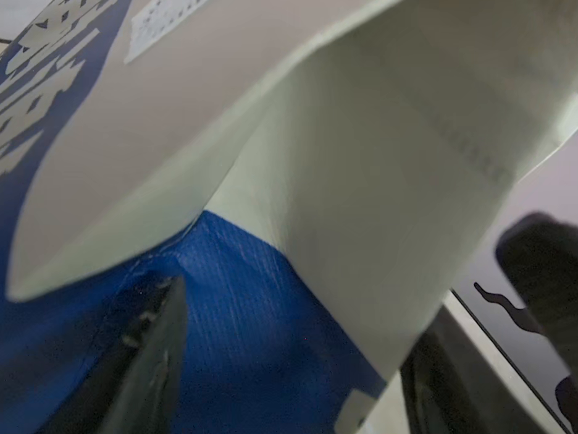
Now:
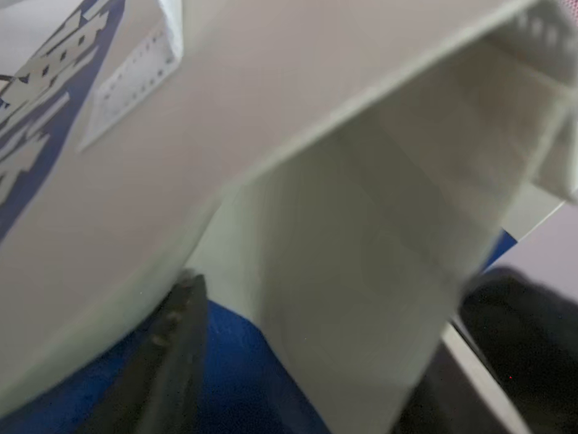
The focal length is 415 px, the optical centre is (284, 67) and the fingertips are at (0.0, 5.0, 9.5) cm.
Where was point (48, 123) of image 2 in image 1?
[80, 53]
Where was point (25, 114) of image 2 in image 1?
[48, 53]
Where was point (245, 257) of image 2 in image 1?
[270, 182]
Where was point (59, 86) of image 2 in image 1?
[83, 26]
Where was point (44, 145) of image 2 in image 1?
[81, 68]
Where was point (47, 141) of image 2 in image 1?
[83, 65]
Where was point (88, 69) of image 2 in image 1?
[115, 8]
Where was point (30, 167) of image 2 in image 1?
[68, 86]
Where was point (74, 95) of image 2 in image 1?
[104, 29]
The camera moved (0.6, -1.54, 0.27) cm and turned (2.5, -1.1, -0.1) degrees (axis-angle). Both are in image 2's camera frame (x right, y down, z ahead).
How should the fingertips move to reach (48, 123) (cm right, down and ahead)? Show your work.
In image 1: (80, 53)
Lens distortion: small
Corrected for the turn = (80, 53) rotated by (-2.5, 1.1, 0.1) degrees = (90, 71)
Disparity in y = 71 - 123 = -52 px
Pixels from centre = 71 - 67 = 4 px
Depth = (focal length * move down - pixels from centre * move ahead) / disparity = (415 * (-1.54) - 4 * 0.27) / (-52) = (-639.1 - 1.08) / (-52) = -640.18 / (-52) = 12.3 cm
Right of the camera = (x - centre x) * depth / focal length = (48 - 284) * 12.3 / 415 = -7.0 cm
Down from the camera = (y - centre y) * depth / focal length = (123 - 67) * 12.3 / 415 = 1.7 cm
Offset = (right, down, depth) - fingertips = (-7.0, 1.7, 12.3) - (0.0, 5.0, 9.5) = (-7.0, -3.3, 2.8) cm
Between the fingers? no
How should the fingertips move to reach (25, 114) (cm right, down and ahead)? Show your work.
In image 1: (48, 53)
Lens distortion: small, but non-square pixels can throw off triangulation
Estimated depth: about 13.4 cm
Right of the camera = (x - centre x) * depth / focal length = (25 - 284) * 13.4 / 415 = -8.4 cm
Down from the camera = (y - centre y) * depth / focal length = (114 - 67) * 13.4 / 415 = 1.5 cm
Offset = (right, down, depth) - fingertips = (-8.4, 1.5, 13.4) - (0.0, 5.0, 9.5) = (-8.4, -3.5, 3.9) cm
Between the fingers? no
